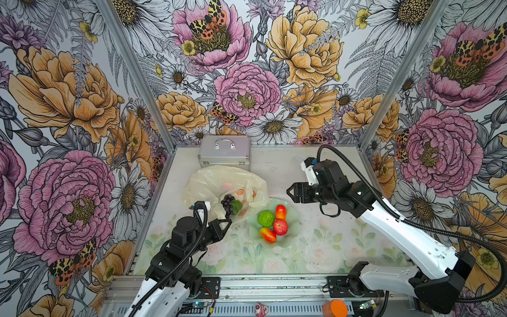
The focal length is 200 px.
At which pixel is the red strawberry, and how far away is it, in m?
(280, 227), 0.843 m
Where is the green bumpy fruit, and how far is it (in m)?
(265, 218), 0.873 m
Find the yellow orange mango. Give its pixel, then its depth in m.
(268, 234), 0.839 m
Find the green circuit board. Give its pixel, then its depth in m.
(367, 304), 0.723 m
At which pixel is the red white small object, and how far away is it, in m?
(261, 310), 0.668 m
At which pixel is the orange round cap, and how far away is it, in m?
(335, 307), 0.624 m
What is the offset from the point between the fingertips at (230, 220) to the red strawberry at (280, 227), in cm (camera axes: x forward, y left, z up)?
10.3, -19.6, -5.8
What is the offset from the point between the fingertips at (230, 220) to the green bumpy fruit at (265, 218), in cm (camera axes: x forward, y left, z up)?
13.3, -13.4, -2.7
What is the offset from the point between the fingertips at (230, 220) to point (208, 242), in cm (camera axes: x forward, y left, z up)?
-10.5, 5.4, -3.9
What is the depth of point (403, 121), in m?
0.945
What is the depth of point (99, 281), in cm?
70.8
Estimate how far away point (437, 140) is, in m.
0.761
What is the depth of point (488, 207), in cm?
59.5
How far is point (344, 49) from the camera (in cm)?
87.4
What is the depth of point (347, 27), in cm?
81.2
